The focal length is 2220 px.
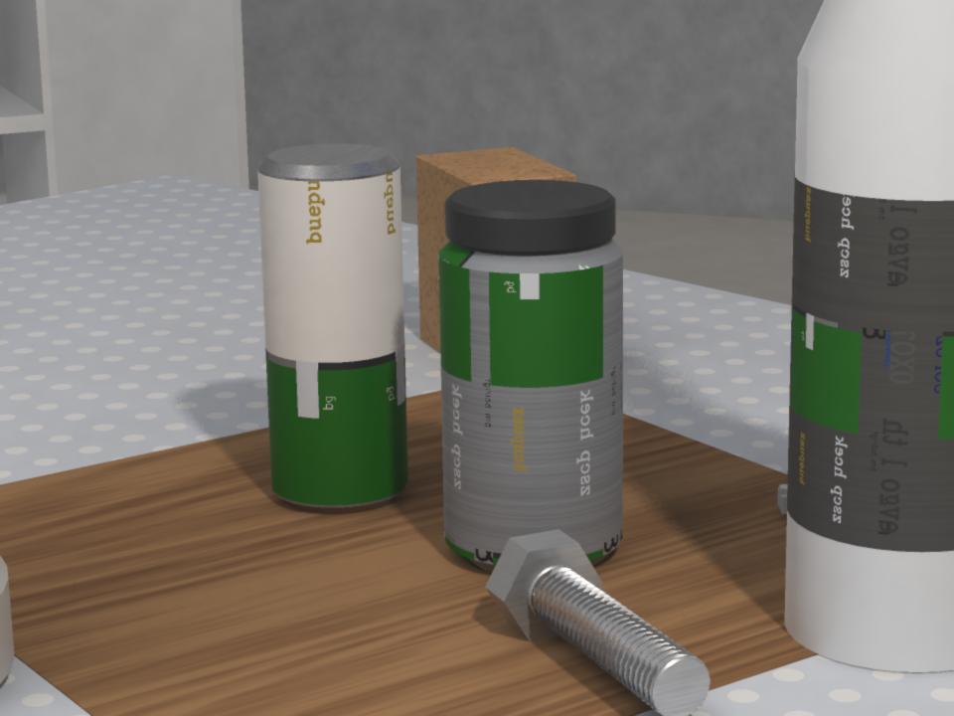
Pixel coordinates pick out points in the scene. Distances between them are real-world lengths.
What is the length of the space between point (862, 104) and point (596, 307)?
136 mm

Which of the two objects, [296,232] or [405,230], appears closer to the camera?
[296,232]

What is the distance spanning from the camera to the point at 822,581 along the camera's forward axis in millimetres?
701

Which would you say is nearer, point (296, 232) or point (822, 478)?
point (822, 478)

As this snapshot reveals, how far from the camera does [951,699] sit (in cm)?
67.6

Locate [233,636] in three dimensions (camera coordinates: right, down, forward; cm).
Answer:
(-8.0, 9.2, 73.0)

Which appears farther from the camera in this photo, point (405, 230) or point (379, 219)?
point (405, 230)

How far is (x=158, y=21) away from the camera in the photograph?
88.04 inches

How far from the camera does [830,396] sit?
0.684 meters

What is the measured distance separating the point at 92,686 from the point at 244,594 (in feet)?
0.280

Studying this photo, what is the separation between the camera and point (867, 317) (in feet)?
2.193

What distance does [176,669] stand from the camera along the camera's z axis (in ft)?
2.313

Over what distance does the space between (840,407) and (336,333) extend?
0.215m

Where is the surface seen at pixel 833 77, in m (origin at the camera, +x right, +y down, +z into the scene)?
(0.106, -0.083, 0.659)

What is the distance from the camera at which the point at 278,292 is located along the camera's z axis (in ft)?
2.701

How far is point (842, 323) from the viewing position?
0.674 meters

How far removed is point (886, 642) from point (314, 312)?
9.79 inches
